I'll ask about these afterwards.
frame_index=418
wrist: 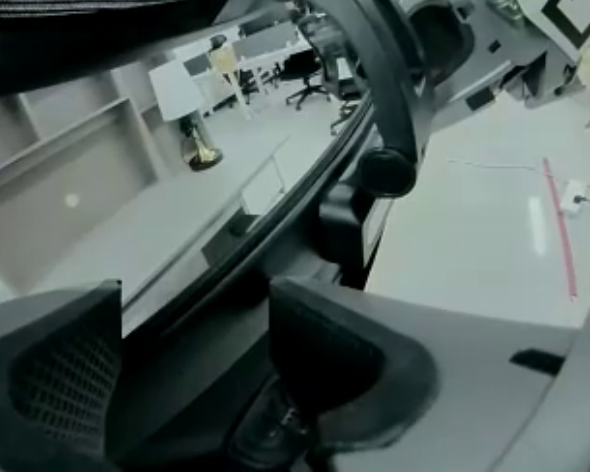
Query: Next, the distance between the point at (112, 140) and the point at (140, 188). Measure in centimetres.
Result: 20.9
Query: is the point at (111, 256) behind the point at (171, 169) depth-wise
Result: No
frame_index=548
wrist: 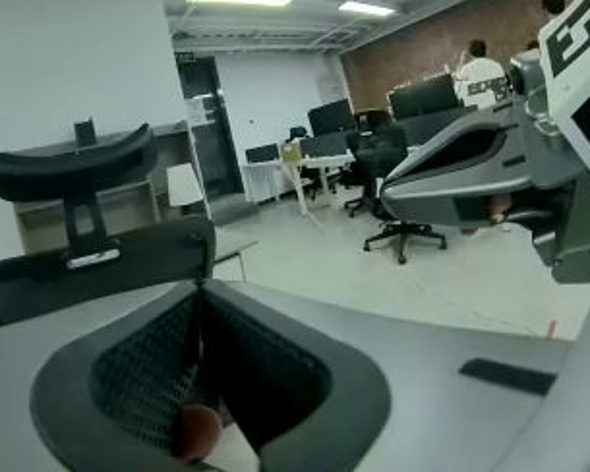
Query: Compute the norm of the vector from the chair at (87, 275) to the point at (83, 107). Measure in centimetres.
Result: 106.8
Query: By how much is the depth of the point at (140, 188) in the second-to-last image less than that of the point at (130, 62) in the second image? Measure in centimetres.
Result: 18.4
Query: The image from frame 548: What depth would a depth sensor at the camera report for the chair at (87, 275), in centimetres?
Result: 45.4
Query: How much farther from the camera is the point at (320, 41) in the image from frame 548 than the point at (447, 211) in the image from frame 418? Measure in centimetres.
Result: 294.2
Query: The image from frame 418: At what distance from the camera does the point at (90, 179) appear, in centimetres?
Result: 78.5
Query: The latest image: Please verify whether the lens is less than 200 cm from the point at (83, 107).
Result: Yes
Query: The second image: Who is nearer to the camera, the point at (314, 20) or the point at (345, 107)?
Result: point at (345, 107)
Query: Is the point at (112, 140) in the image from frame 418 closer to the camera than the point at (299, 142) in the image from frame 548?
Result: Yes
